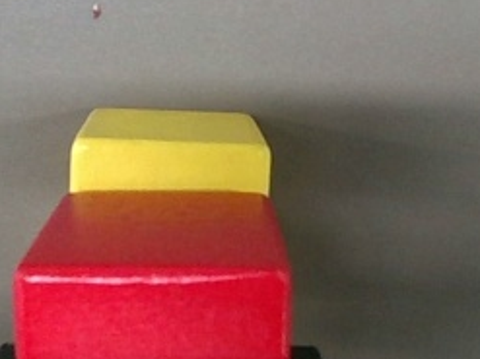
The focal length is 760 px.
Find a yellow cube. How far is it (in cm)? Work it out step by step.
Location: (170, 154)
Endpoints: (71, 150), (271, 154)
Size in pixels = sqrt((271 - 71)^2 + (154 - 150)^2) = 200 px
Physical size ≈ 4.8 cm
Depth = focal length * physical size / size in pixels = 760 * 4.8 / 200 = 18.2 cm
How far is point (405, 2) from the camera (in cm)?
22.2
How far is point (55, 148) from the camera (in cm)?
22.6
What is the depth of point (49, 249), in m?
0.141
